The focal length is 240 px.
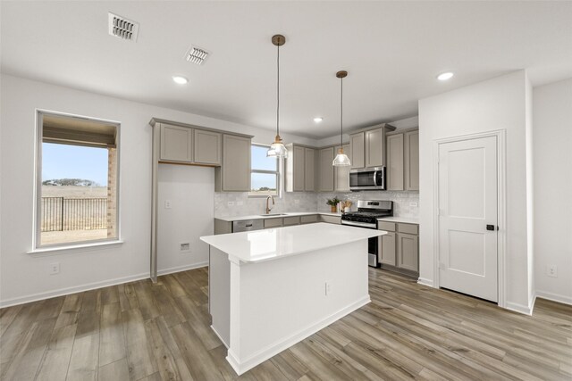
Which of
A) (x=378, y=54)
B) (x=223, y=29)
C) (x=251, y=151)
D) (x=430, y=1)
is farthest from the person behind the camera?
(x=251, y=151)

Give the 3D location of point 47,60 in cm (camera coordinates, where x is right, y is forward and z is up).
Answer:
(-250, 257, 137)

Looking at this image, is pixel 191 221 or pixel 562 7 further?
pixel 191 221

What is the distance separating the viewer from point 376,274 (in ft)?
13.2

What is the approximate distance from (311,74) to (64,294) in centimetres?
420

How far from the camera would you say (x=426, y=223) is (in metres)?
3.52

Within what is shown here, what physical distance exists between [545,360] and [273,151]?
2889 millimetres

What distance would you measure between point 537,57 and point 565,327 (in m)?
2.73

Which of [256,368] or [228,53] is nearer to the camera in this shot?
[256,368]

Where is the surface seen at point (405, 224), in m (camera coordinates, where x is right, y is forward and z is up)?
(1.91, 3.91, -0.54)

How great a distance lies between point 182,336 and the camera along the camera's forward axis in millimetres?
2271

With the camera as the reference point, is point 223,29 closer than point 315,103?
Yes

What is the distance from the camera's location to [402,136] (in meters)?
4.26

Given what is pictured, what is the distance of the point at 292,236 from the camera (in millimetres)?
2512

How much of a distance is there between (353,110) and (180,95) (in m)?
2.71

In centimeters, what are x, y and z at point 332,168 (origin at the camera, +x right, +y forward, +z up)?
(106, 564, 52)

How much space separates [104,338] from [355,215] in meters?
3.89

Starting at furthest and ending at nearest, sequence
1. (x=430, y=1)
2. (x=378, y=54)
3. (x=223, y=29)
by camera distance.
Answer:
1. (x=378, y=54)
2. (x=223, y=29)
3. (x=430, y=1)

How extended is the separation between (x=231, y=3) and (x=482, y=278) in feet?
13.0

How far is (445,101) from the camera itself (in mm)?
3340

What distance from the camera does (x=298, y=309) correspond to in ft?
7.38

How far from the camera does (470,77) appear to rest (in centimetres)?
292

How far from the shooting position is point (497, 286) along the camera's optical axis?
2.90 metres
